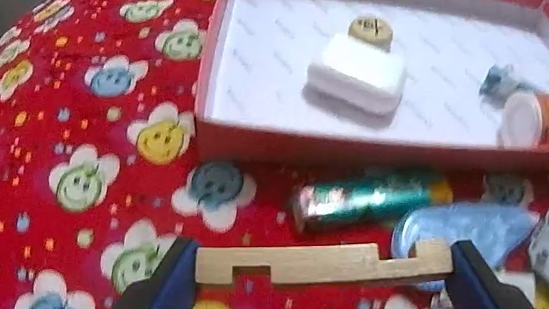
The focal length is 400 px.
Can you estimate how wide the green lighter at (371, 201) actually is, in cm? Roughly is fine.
About 2 cm, judging by the image.
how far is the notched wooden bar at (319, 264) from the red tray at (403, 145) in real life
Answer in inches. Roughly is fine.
It comes to 3 in.
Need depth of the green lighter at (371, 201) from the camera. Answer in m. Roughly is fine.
Approximately 0.19 m.
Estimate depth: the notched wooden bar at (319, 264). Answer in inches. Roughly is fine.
It's 4 in away.
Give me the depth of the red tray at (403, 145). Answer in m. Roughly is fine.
Roughly 0.18 m.
